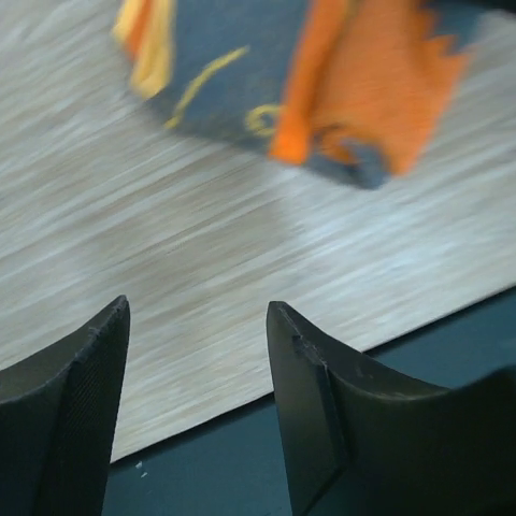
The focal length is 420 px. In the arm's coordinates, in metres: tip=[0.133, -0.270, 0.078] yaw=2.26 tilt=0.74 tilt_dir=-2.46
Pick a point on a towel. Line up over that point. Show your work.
Towel: at (314, 85)
Going straight down, the gripper lands at: (202, 277)
Error right in the image ≈ 0.048 m
Error up in the image ≈ 0.088 m
Image right, in the arm's axes = (cos(yaw), sin(yaw)) = (cos(2.26), sin(2.26)) = (-0.636, 0.772)
Image up, in the arm's axes = (-sin(yaw), cos(yaw)) = (-0.772, -0.636)
Move = error right × image right + error up × image up = 0.048 × (-0.636, 0.772) + 0.088 × (-0.772, -0.636) = (-0.098, -0.019) m
New position = tip + move = (0.133, -0.270) + (-0.098, -0.019) = (0.035, -0.289) m
Length of the move = √((-0.098)² + (-0.019)²) = 0.100 m
Lined up already (within 0.02 m)? 0.100 ≥ 0.02, so no
